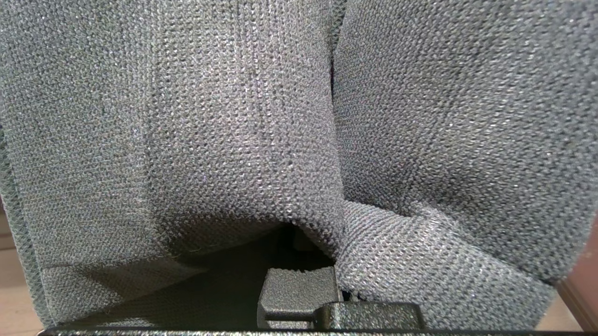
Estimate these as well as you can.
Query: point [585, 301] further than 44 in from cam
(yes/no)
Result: no
